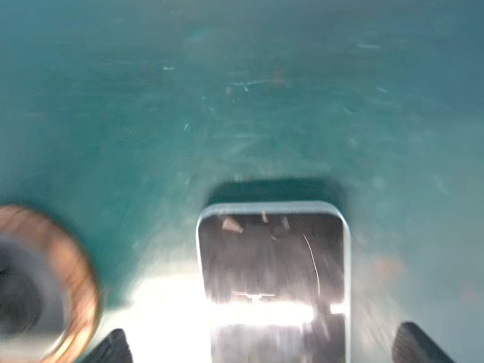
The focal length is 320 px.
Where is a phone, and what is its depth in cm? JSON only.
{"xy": [271, 250], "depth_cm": 15.5}
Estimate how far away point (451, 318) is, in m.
0.16
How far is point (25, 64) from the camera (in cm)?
15.8
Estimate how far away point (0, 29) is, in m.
0.16
